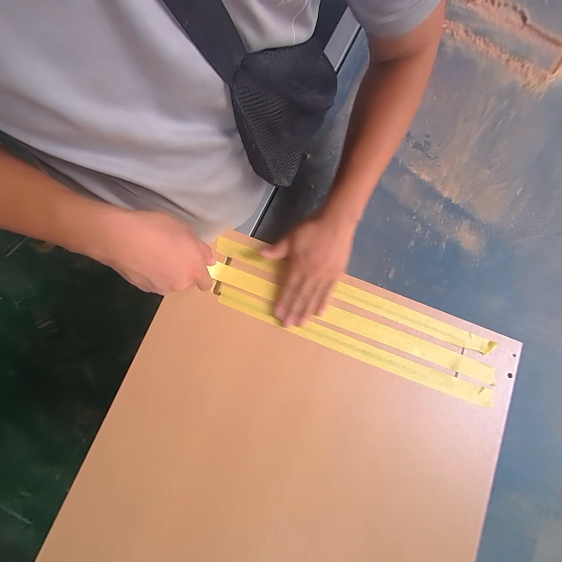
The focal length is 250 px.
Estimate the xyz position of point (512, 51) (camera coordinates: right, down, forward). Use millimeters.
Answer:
(486, -483, 546)

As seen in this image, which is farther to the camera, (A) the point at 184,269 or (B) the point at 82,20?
(A) the point at 184,269

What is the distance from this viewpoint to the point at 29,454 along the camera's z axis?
1.352 metres

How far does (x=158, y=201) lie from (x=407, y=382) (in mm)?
426

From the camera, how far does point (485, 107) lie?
521 mm

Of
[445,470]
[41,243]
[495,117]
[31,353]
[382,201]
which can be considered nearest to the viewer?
[445,470]

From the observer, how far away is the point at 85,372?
1433mm

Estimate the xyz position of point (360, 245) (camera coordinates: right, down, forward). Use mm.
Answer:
(141, -62, 452)

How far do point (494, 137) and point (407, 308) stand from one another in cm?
40.8

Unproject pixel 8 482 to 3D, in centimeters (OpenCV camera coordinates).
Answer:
(-148.1, 109.8, 134.1)

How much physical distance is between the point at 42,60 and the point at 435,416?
55.1 cm

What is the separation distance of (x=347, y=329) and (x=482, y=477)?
0.277m

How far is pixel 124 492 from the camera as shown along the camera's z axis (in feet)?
1.201

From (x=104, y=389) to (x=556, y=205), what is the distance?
6.353 ft

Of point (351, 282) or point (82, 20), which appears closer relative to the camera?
point (82, 20)

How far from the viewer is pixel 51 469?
132.1 centimetres

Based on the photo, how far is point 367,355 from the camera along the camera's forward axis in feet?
1.279

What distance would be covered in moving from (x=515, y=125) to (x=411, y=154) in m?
0.231

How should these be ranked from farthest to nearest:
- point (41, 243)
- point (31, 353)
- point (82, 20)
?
point (41, 243) > point (31, 353) > point (82, 20)

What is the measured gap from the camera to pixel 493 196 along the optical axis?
1.548ft

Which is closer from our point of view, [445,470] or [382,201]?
[445,470]

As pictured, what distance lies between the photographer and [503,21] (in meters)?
0.561

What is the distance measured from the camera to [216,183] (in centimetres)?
29.3
